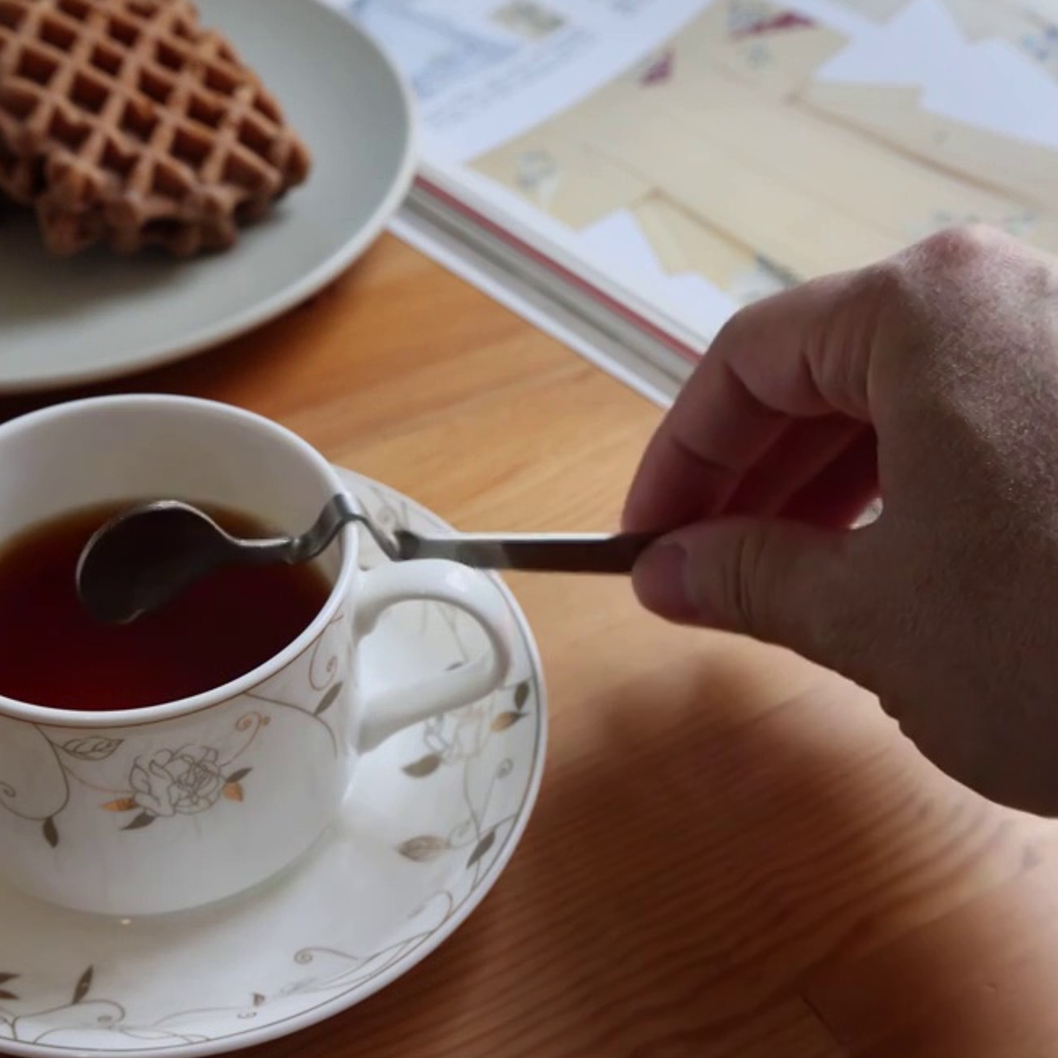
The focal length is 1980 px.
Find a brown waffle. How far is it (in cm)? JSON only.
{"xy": [126, 118], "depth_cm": 48.2}
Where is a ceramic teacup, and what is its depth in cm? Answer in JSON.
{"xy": [201, 746], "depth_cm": 31.1}
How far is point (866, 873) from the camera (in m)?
0.351
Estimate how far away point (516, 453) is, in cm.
43.1
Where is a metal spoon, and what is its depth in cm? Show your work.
Location: (204, 546)
Endpoints: (74, 568), (647, 541)
Apparent size = sqrt((647 - 74)^2 + (568 - 541)^2) = 574 px
Physical size ≈ 10.5 cm
Distance from the camera = focal length * physical size / apparent size = 1980 * 10.5 / 574 = 36.2 cm
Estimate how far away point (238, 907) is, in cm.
33.6
